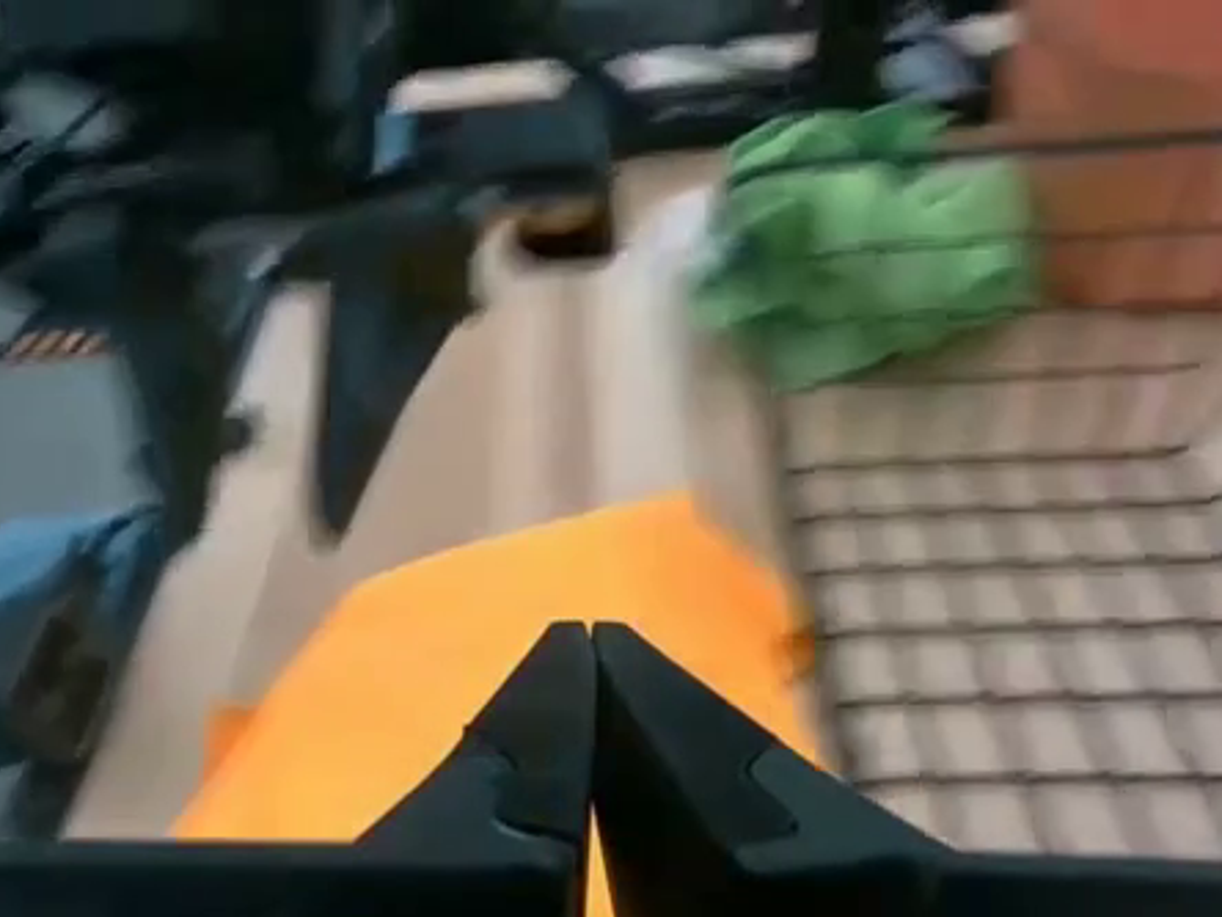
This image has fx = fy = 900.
**Question:** To reach the basket at pixel (1085, 497), which way would the green towel at pixel (865, 262) need to slide across the image, right or left?
**Answer:** right

**Question:** If the robot picked up the green towel at pixel (865, 262) and carried it over to the basket at pixel (1085, 497), would it move up or down in the image?
**Answer:** down

**Question:** Is the green towel at pixel (865, 262) wider than 24 centimeters in width? (yes/no)
**Answer:** no

